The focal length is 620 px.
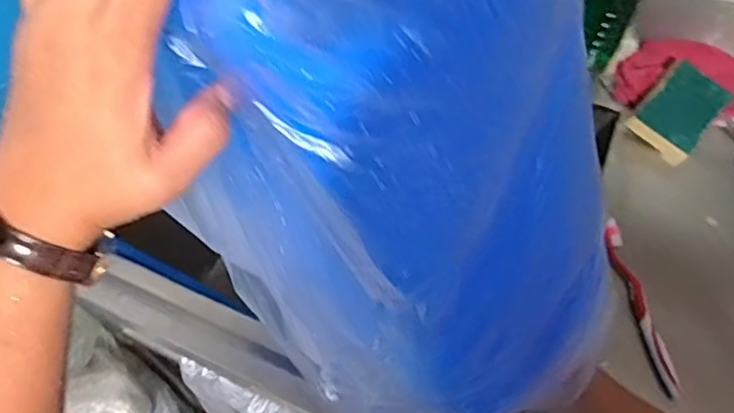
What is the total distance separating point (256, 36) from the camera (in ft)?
0.805

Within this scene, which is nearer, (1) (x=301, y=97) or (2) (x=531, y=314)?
(1) (x=301, y=97)

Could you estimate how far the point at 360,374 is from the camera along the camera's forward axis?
42.4 centimetres

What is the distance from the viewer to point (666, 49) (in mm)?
807

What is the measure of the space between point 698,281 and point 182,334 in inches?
21.32

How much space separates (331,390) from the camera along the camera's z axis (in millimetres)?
452

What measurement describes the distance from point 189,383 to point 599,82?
742 mm

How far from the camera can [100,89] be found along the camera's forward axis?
0.720ft

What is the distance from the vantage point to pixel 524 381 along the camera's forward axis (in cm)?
41.3

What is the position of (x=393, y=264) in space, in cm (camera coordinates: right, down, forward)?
(1.1, 2.6, 29.4)

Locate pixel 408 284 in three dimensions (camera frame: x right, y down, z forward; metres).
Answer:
(0.018, 0.036, 0.300)

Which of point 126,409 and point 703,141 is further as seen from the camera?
point 126,409

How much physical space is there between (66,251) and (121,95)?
2.88 inches

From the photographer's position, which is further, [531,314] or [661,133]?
[661,133]

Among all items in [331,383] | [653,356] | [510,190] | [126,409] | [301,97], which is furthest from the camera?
[126,409]

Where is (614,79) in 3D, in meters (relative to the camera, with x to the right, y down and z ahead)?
(0.312, -0.164, 0.815)

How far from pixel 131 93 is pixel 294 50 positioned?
0.223 feet

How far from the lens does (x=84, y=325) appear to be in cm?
97.0

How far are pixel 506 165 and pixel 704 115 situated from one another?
1.887 ft

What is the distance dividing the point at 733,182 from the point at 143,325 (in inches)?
27.12

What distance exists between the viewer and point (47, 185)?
0.788 ft

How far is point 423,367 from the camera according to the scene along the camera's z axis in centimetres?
38.3

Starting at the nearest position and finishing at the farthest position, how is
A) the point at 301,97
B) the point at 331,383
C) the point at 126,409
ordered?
the point at 301,97
the point at 331,383
the point at 126,409
